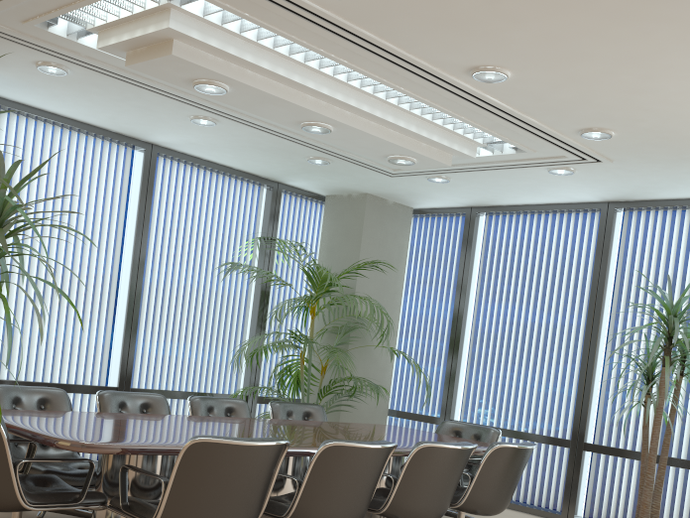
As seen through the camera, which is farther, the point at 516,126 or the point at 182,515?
the point at 516,126

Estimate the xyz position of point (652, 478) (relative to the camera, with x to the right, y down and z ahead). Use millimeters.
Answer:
(2449, 1746, 6960)

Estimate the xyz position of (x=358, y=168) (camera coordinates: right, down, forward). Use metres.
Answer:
(0.12, -0.82, 8.23)

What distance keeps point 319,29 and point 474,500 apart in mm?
3265

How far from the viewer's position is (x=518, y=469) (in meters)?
6.13

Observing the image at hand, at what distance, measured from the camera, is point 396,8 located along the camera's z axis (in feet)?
14.8

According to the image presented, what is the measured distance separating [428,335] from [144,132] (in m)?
3.90

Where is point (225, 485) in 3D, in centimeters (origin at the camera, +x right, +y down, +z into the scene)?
(-58, 111, 417)

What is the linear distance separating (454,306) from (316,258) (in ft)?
5.39

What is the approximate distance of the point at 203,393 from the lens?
28.3 feet

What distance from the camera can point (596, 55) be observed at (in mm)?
4867

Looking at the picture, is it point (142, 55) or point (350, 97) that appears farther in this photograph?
point (350, 97)

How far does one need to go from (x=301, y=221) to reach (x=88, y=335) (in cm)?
291

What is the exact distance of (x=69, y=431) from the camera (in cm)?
446

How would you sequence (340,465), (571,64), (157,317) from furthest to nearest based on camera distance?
(157,317), (571,64), (340,465)

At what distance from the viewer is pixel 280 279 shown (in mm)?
8474

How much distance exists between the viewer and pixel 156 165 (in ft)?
27.4

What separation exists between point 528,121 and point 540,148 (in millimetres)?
756

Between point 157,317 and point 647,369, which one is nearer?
point 647,369

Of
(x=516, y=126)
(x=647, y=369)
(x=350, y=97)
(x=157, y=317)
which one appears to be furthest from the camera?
(x=157, y=317)

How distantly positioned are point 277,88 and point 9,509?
9.69 ft

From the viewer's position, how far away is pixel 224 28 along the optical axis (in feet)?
16.5

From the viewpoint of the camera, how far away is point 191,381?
8.63m
